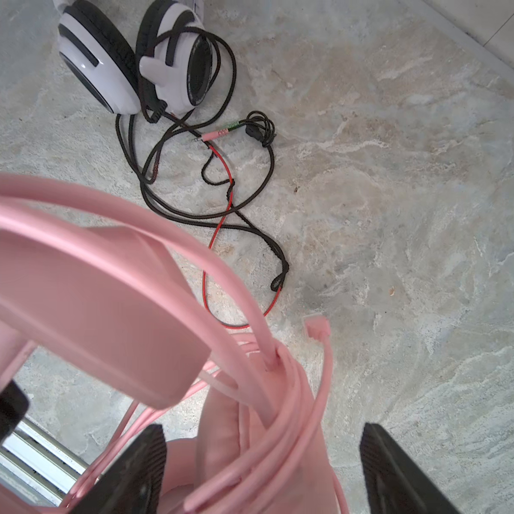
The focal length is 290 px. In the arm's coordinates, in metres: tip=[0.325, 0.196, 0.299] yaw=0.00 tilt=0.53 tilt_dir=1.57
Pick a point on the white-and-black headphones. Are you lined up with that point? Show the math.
White-and-black headphones: at (162, 72)
Where the gripper would land: (257, 331)
Offset right in the picture ≈ -0.095 m
Offset up in the picture ≈ 0.254 m
Picture right, in the arm's axes = (cos(yaw), sin(yaw)) = (cos(0.00), sin(0.00)) = (1.000, 0.000)
Picture up, in the arm's axes = (-sin(yaw), cos(yaw)) = (0.000, 1.000)
Move = offset right × picture right + offset up × picture up = -0.095 × (1.000, 0.000) + 0.254 × (0.000, 1.000) = (-0.095, 0.254) m
Goal = tip + move = (0.325, 0.196) + (-0.095, 0.254) = (0.230, 0.450) m
Distance to move = √((-0.095)² + 0.254²) = 0.271 m
Lined up (within 0.02 m)? 0.271 ≥ 0.02, so no
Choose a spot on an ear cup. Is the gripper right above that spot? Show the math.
Ear cup: at (114, 45)
Where the gripper would land: (257, 331)
Offset right in the picture ≈ -0.140 m
Offset up in the picture ≈ 0.274 m
Picture right, in the arm's axes = (cos(yaw), sin(yaw)) = (cos(0.00), sin(0.00)) = (1.000, 0.000)
Picture up, in the arm's axes = (-sin(yaw), cos(yaw)) = (0.000, 1.000)
Move = offset right × picture right + offset up × picture up = -0.140 × (1.000, 0.000) + 0.274 × (0.000, 1.000) = (-0.140, 0.274) m
Goal = tip + move = (0.325, 0.196) + (-0.140, 0.274) = (0.185, 0.470) m
Distance to move = √((-0.140)² + 0.274²) = 0.308 m
Lined up (within 0.02 m)? 0.308 ≥ 0.02, so no
